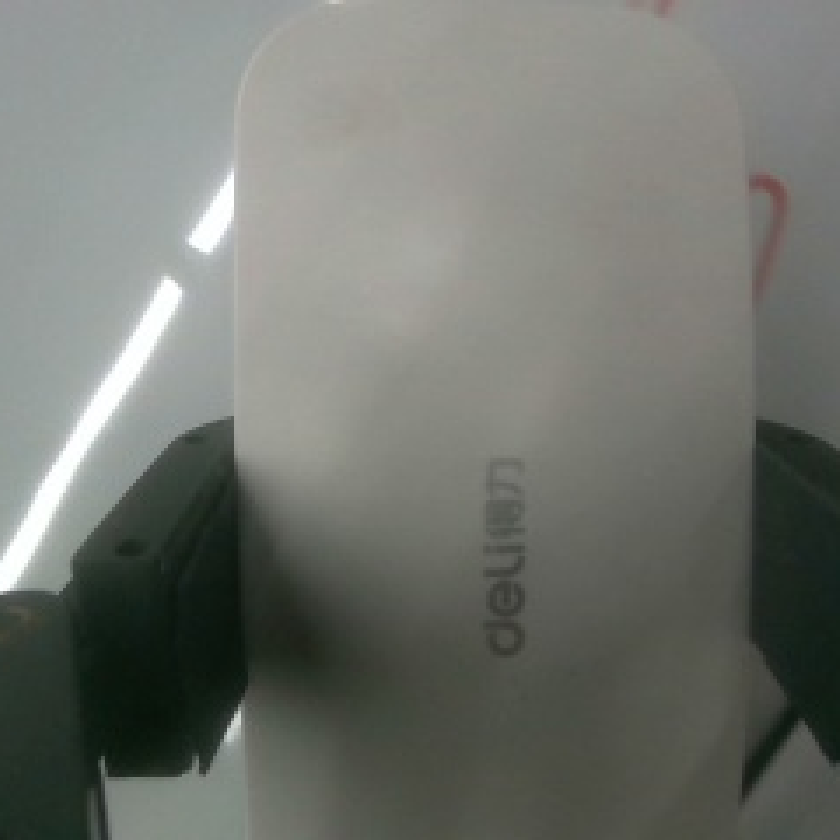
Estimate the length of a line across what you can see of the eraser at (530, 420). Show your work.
Real size ≈ 5.9 cm
Endpoints: (236, 420), (750, 420)
Size in pixels = 750 - 236 = 514 px
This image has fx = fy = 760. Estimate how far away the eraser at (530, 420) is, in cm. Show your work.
Depth = focal length · real size / size in pixels = 760 · 5.9 / 514 = 8.7 cm
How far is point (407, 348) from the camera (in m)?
0.09
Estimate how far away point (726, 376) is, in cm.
8.7
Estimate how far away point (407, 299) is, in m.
0.09
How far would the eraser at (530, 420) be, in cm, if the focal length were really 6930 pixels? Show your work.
Depth = focal length · real size / size in pixels = 6930 · 5.9 / 514 = 79.5 cm
